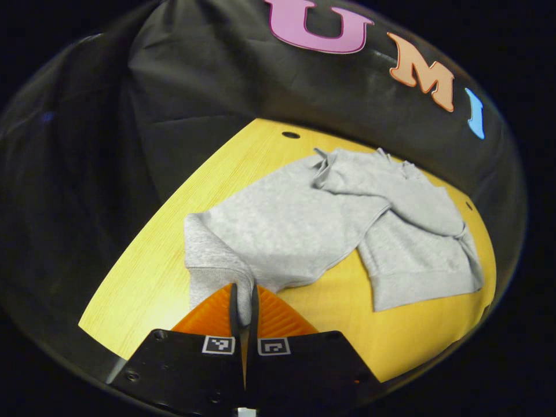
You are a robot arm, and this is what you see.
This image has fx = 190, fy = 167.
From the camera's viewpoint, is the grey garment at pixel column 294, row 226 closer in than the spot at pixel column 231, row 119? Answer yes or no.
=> Yes.
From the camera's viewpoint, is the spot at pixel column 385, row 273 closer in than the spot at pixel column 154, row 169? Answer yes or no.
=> Yes.
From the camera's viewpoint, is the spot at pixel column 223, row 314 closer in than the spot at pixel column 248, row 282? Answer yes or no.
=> Yes.
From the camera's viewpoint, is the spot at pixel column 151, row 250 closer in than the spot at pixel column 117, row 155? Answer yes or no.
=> Yes.
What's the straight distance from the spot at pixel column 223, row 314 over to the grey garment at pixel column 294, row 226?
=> About 15.9 centimetres.
